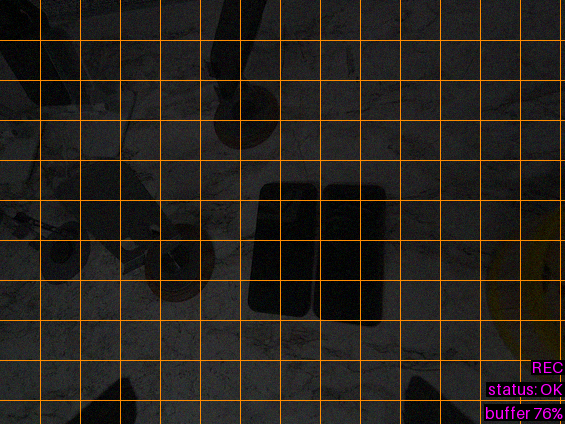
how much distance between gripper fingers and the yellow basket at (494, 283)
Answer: Close to 27.5 cm.
